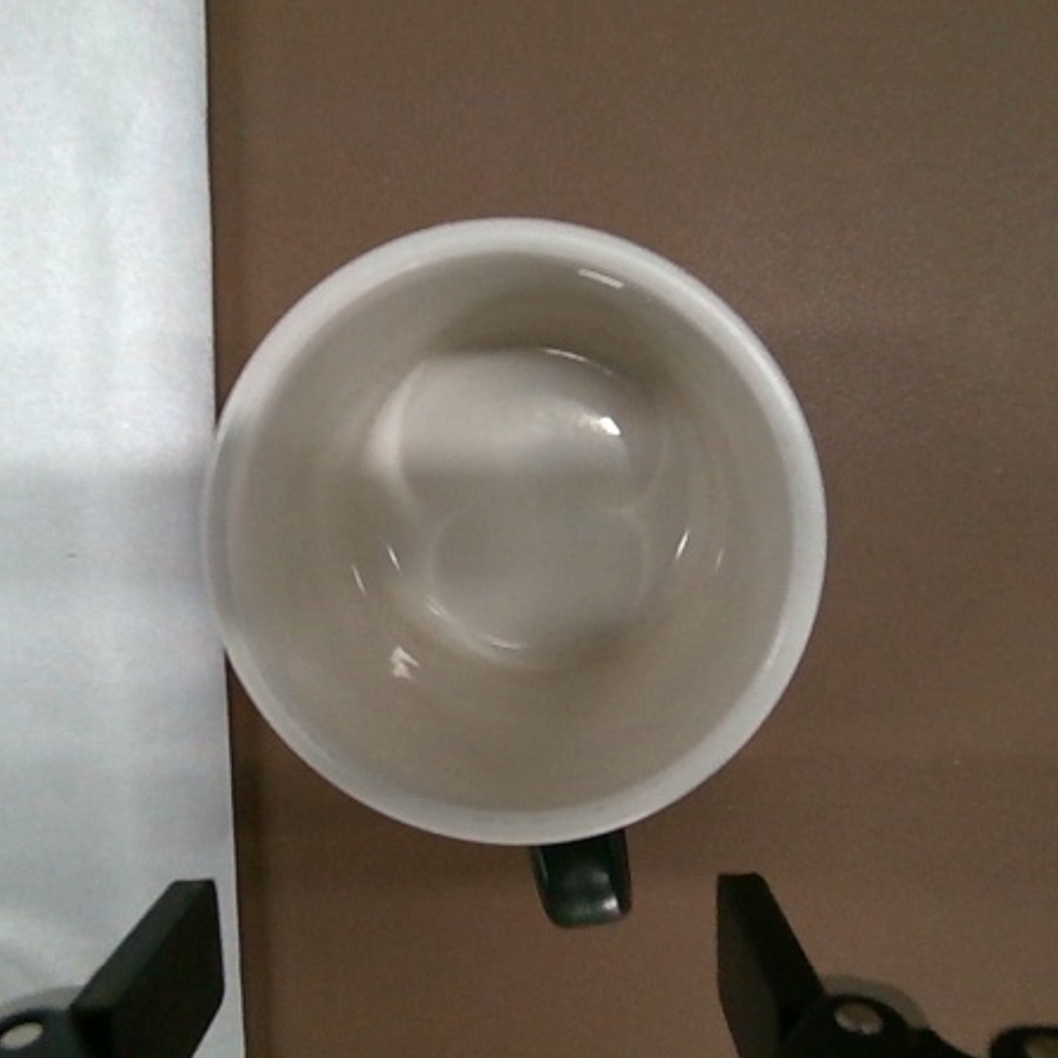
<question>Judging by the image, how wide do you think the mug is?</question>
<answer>roughly 10.0 cm</answer>
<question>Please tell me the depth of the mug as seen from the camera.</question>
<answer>roughly 22.1 cm</answer>
